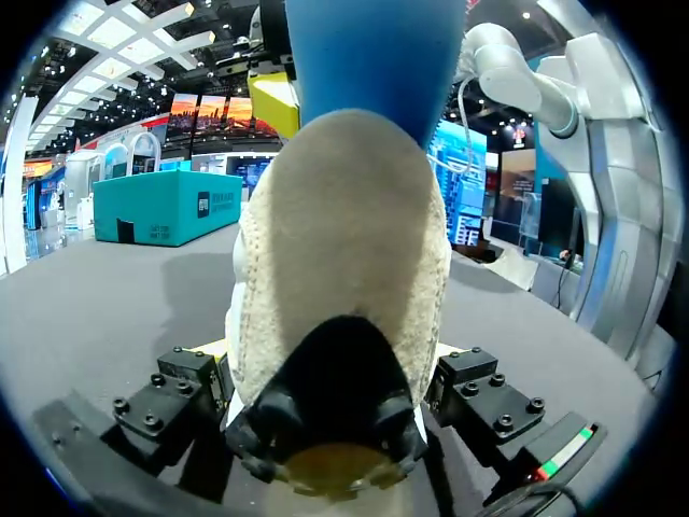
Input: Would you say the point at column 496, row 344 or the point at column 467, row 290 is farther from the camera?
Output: the point at column 467, row 290
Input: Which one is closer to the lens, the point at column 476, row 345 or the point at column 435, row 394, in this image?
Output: the point at column 435, row 394
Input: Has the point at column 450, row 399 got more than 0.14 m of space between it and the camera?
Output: no
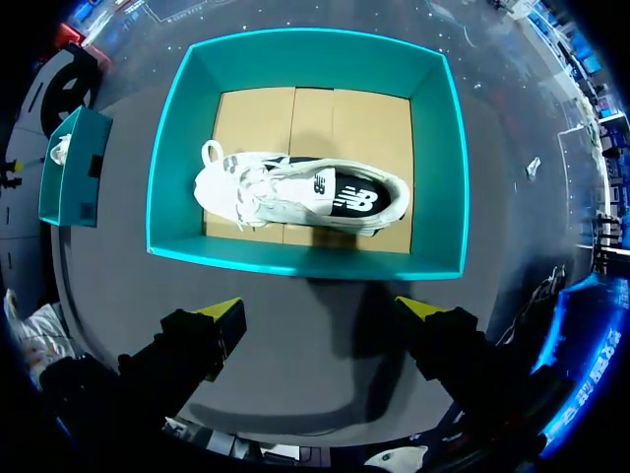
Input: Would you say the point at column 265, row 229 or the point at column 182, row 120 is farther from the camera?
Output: the point at column 265, row 229
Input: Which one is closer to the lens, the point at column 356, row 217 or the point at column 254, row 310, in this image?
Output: the point at column 356, row 217
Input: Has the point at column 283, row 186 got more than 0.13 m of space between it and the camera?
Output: yes
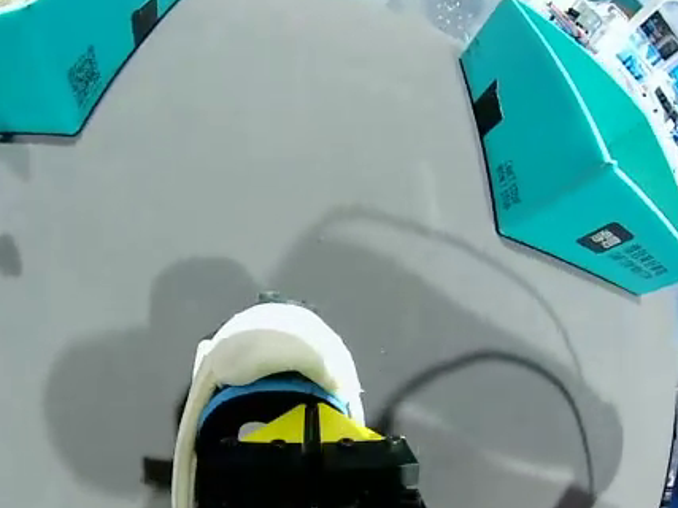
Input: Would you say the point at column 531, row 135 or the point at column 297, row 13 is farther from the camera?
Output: the point at column 297, row 13
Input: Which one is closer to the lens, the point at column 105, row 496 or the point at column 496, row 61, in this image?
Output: the point at column 105, row 496
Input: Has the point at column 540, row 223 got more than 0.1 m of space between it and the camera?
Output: yes
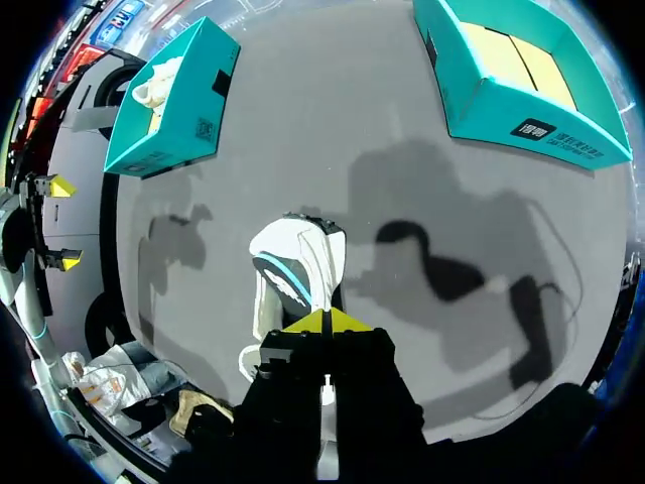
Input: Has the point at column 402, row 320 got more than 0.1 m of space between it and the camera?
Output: yes
